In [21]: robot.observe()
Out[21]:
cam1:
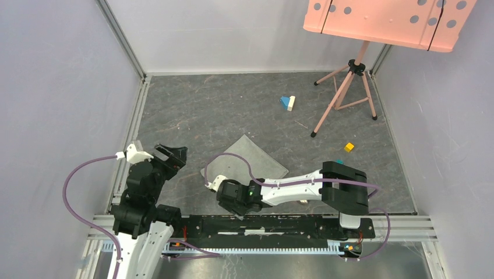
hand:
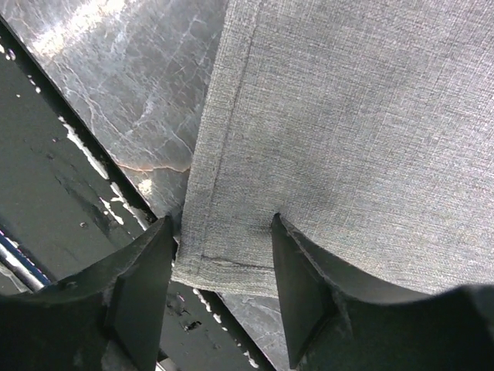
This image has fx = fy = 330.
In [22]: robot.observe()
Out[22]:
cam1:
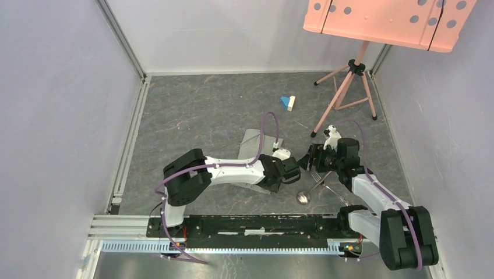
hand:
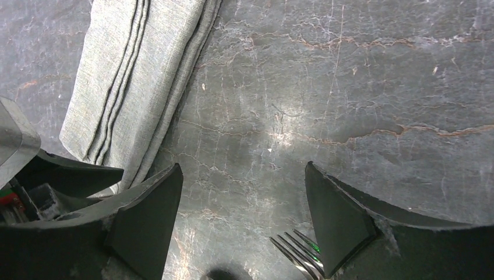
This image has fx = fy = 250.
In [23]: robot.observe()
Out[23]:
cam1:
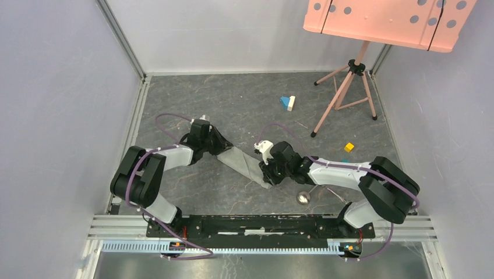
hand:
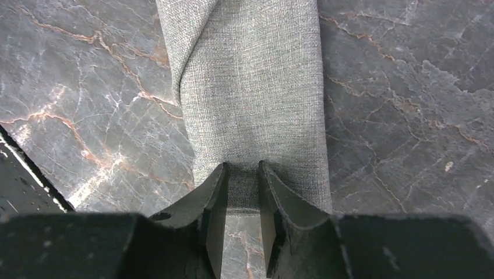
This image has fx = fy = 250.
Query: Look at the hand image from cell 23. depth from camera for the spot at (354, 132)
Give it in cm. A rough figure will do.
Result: Approx. 15 cm
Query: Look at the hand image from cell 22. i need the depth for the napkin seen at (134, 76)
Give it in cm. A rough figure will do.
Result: Approx. 26 cm
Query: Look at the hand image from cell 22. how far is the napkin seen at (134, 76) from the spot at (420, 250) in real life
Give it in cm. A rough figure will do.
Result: Approx. 27 cm
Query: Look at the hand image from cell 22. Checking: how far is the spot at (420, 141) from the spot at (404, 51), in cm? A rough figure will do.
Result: Approx. 5 cm
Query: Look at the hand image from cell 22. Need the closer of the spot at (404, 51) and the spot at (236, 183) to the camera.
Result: The spot at (404, 51)
